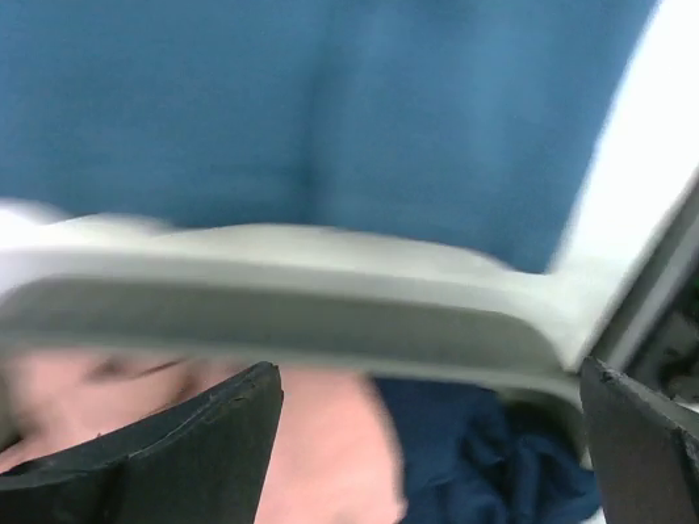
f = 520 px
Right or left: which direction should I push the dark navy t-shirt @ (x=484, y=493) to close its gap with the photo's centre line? Left.
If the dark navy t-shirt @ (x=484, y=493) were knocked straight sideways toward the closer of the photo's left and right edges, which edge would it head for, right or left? Right.
